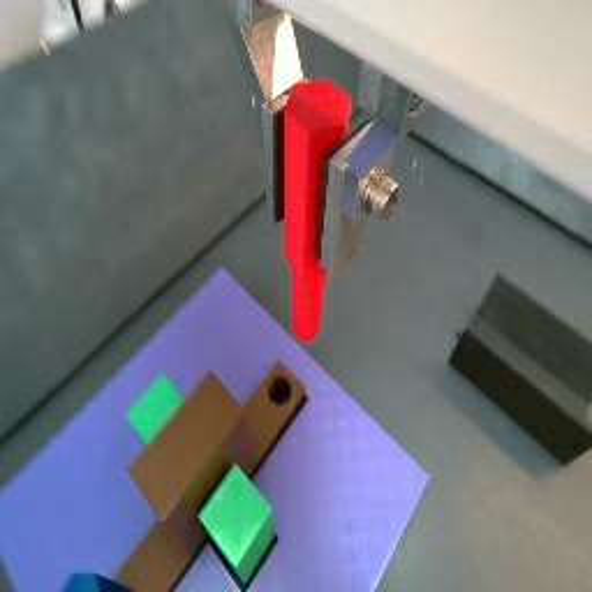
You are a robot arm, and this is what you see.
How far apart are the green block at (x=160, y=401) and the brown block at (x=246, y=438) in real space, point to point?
Close to 2.4 inches.
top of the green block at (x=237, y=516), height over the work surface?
It reaches 4.3 inches.
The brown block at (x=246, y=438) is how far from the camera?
Around 8.9 inches.
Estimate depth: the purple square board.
It's about 10.4 inches away.
